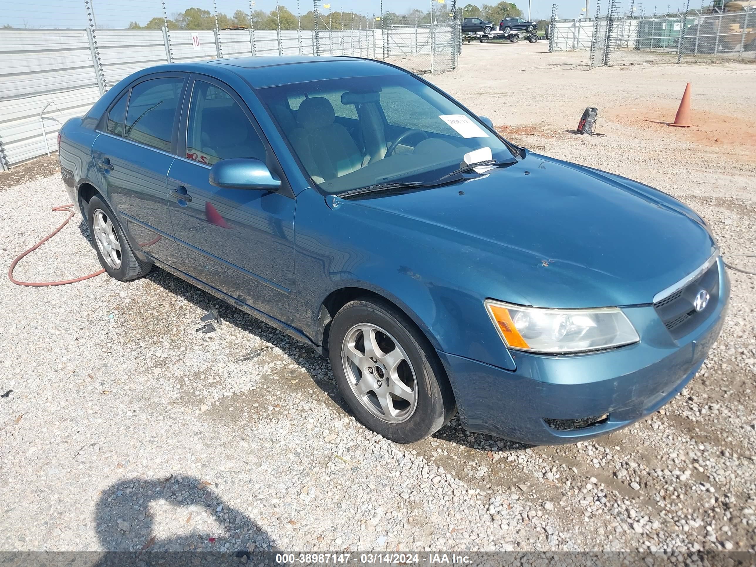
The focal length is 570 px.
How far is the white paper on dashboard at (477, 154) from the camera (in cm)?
347.3
